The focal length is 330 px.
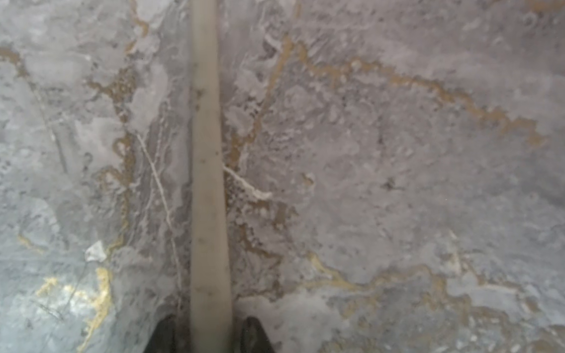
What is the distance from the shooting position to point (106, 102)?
80 mm

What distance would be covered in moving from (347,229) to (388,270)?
1.8 cm

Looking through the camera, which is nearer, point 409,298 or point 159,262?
point 159,262

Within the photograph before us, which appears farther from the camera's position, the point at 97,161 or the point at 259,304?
the point at 259,304

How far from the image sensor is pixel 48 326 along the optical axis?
90 millimetres

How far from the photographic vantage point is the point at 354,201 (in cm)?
10.3

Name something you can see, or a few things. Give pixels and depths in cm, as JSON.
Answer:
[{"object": "marble worktop", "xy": [478, 165], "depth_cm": 10.9}, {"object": "cream toothbrush", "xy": [205, 114], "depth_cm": 8.6}]

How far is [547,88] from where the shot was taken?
0.354ft

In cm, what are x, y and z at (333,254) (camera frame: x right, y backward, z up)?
(1.3, -10.5, -2.1)

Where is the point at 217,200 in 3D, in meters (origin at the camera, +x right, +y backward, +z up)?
(-0.019, -0.091, -0.006)

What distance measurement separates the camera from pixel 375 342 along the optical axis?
115mm

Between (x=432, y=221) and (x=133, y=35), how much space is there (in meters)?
0.097

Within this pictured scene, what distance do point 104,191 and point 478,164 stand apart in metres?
0.106

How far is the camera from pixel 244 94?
8.8 centimetres

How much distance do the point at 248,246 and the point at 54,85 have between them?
68 millimetres

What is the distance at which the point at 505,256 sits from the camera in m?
0.118

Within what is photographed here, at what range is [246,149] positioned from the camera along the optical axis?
0.300 feet
